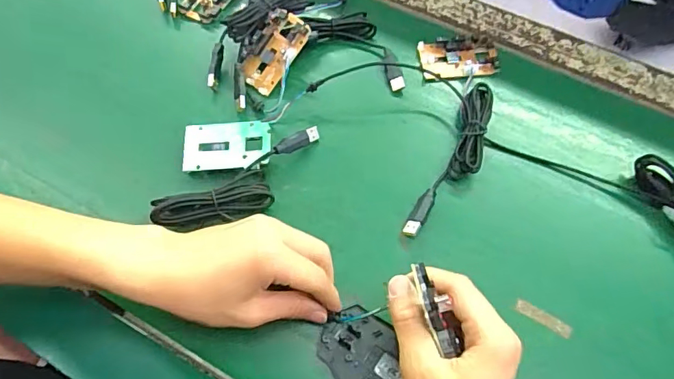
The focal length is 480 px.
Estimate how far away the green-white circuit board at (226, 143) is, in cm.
42.9
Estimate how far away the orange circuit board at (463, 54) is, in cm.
49.1
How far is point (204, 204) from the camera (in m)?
0.393
